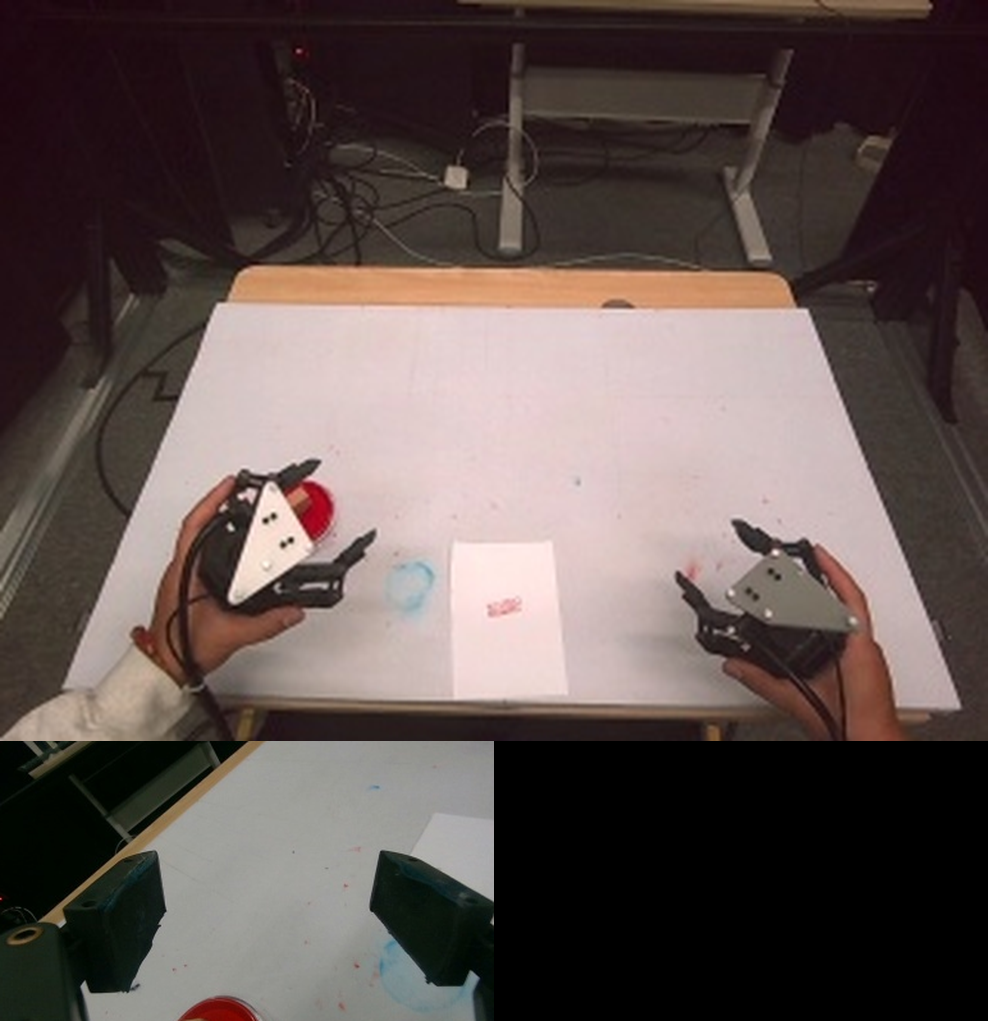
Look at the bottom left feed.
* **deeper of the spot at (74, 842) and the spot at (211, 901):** The spot at (74, 842).
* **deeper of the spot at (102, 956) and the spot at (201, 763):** The spot at (201, 763).
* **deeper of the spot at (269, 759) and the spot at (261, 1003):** The spot at (269, 759).
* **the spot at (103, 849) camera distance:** 1688 mm.
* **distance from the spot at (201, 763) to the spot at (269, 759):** 1541 mm.
